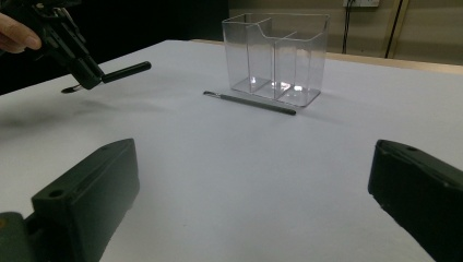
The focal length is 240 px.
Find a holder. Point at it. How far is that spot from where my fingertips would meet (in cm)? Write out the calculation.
Where the fingertips would meet: at (249, 144), depth ~ 11.2 cm
Holder: at (275, 42), depth ~ 28.0 cm
Forward = object depth - fingertip depth = 28.0 - 11.2 = 16.8 cm
Right of the fingertips ~ 4.4 cm
Down from the fingertips ~ -11.1 cm
Total distance = sqrt(forward**2 + right**2 + down**2) = sqrt(16.8**2 + 4.4**2 + (-11.1)**2) = 20.6 cm
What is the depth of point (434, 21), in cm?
111.8
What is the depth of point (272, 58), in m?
0.29
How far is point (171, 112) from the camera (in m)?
0.33
